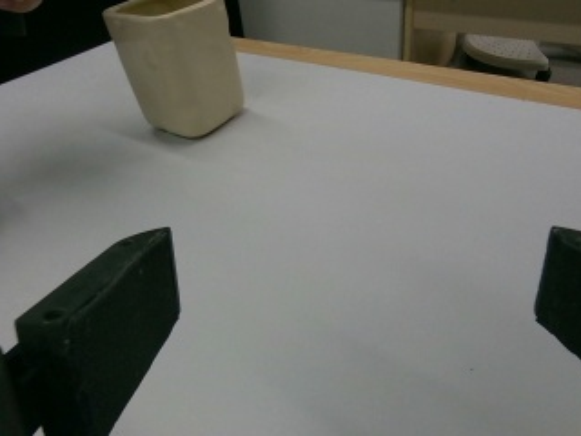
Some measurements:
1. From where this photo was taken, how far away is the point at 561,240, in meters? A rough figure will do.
0.08
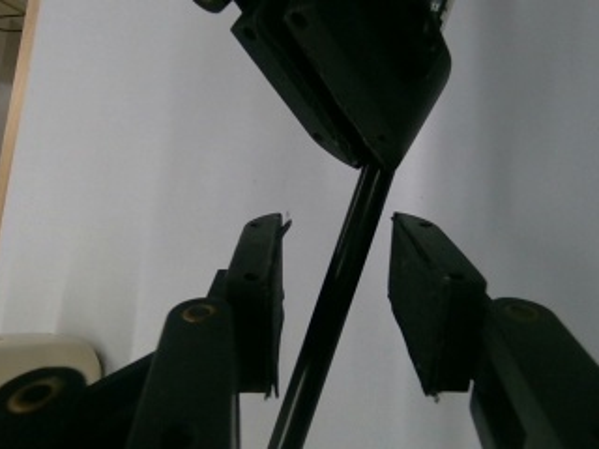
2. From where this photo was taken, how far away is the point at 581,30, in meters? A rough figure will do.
0.14
